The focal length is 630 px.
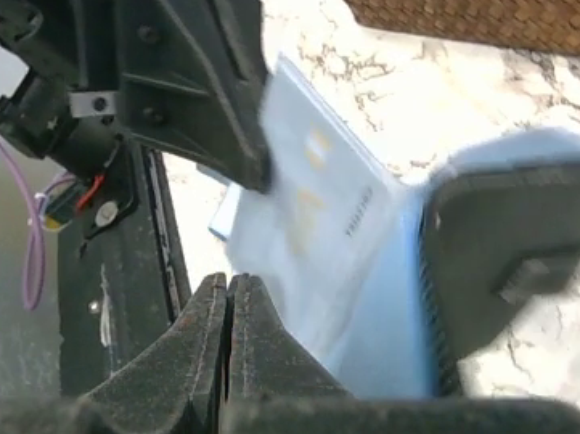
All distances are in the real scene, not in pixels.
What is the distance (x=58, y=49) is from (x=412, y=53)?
27.3cm

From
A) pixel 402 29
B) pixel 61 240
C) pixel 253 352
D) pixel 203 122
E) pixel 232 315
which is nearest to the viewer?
pixel 253 352

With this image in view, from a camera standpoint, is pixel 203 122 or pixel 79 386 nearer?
pixel 203 122

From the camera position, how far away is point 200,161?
0.217m

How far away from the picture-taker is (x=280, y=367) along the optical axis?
90 mm

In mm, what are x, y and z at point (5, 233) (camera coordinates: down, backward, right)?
(20, -743, -343)

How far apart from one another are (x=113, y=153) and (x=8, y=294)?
19.1cm

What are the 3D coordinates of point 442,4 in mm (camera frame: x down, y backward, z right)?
(-148, -437, 105)

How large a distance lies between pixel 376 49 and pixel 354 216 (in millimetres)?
389

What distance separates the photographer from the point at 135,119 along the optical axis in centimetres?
24.2

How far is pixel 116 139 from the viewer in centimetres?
66.5

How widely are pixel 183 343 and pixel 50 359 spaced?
521mm

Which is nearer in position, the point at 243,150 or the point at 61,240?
the point at 243,150

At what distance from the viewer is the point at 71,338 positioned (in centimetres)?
56.4

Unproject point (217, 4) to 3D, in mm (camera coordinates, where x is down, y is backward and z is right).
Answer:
(-73, -213, -25)

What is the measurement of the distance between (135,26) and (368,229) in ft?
0.422

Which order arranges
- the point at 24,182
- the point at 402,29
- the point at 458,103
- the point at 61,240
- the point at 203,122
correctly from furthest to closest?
the point at 24,182, the point at 61,240, the point at 402,29, the point at 458,103, the point at 203,122

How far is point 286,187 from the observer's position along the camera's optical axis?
0.188 m

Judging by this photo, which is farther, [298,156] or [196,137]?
[196,137]

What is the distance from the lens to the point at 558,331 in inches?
13.02

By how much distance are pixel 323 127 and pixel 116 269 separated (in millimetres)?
448

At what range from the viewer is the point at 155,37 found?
0.231 m

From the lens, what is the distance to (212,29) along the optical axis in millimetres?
206
